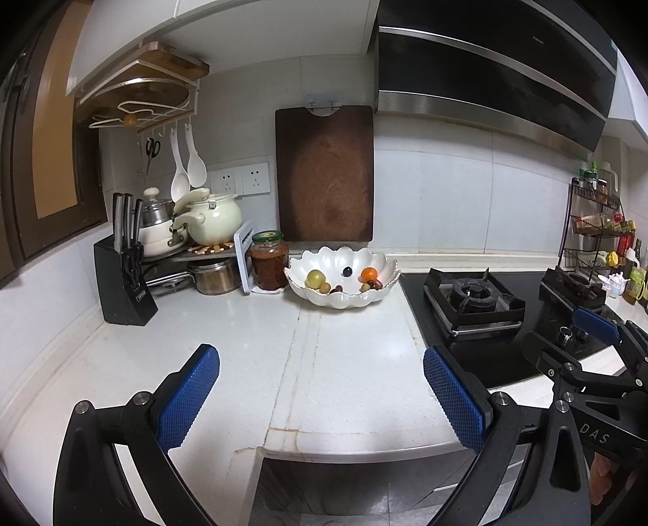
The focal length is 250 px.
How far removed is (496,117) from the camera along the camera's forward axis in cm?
44.7

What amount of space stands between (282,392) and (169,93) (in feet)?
2.196

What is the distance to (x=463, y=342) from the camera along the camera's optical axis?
1.377 ft

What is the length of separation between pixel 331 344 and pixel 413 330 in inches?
6.78

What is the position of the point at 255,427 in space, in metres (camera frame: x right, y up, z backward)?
(-0.092, -0.214, -0.294)

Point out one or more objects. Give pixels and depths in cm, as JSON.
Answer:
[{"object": "white scalloped ceramic bowl", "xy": [344, 300], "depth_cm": 50.5}, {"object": "black gas hob", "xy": [478, 304], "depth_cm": 46.3}, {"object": "small dark round berry", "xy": [347, 271], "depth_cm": 69.4}, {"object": "yellow-green round fruit", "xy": [315, 278], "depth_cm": 62.3}, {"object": "orange round fruit", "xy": [369, 274], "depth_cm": 64.2}, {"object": "white stone worktop", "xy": [251, 356], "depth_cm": 43.2}]

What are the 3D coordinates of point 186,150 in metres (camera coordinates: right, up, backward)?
(-0.382, 0.354, -0.568)

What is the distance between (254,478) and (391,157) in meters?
0.768

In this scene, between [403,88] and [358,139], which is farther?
[358,139]

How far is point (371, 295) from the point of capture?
0.513m

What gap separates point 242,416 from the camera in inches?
12.20

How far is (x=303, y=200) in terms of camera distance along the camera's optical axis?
67.6 cm

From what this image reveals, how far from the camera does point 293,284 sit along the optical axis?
0.553 m

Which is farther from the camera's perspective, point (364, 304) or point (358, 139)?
point (358, 139)

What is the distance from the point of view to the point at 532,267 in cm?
69.8

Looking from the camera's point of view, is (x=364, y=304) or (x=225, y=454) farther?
(x=364, y=304)

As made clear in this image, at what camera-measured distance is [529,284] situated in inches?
23.44

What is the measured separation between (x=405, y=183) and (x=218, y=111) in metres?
0.605
